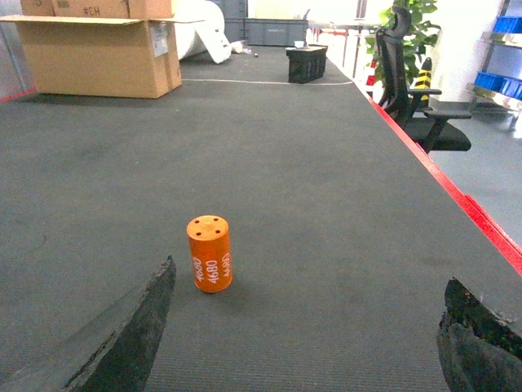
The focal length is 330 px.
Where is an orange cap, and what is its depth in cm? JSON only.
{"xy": [210, 254], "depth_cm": 35.0}
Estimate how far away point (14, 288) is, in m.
0.383
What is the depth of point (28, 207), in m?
0.533
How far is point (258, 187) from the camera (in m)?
0.613
